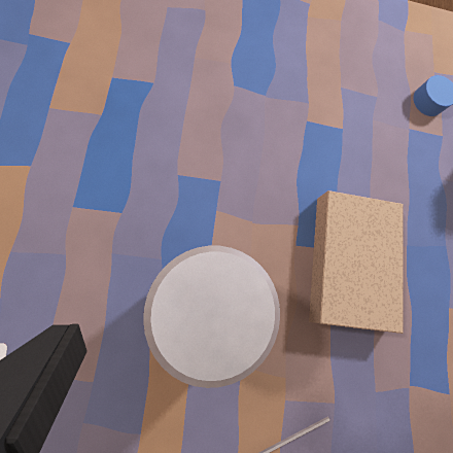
> How far in front of the end effector tip, along its axis, is the cylinder at pixel (x=434, y=96)? In m, please. Tell me briefly.
About 0.319 m, forward only.
> Looking at the wrist camera feed, what's the up/down separation between the driver bit and the gripper's pointing line? In m, please. Tell me briefly.
A correction of 0.226 m down.
> Determine the axial distance between the fingertips and the driver bit. In m, please. Tell me briefly.
Close to 0.106 m.
> The can at pixel (x=211, y=316) vs. the box at pixel (x=357, y=263) — which is nearer the gripper? Tell me briefly.
Looks like the can.
> How far do the fingertips need to slide left or right to match up with the driver bit? In m, please. Tell me briefly.
Approximately 0.026 m to the right.
